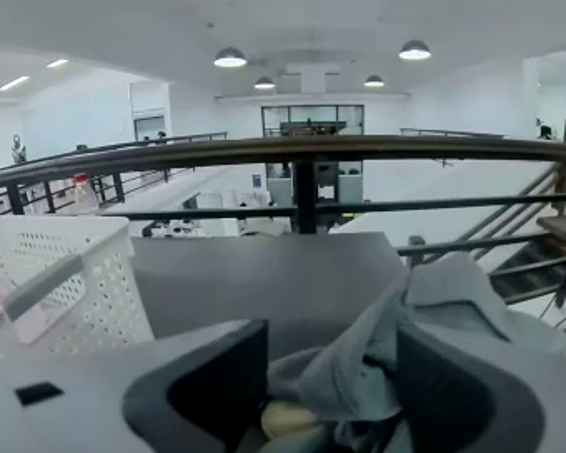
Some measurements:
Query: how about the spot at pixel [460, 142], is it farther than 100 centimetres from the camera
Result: No
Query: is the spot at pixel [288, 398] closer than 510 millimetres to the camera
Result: Yes
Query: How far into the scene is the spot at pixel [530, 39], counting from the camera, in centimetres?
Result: Around 176.7 centimetres
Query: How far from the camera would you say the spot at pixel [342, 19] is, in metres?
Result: Around 3.675 metres
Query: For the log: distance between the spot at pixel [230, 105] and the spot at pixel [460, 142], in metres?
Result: Around 7.108 metres
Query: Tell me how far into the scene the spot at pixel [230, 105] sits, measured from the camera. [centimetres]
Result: Around 668.3 centimetres
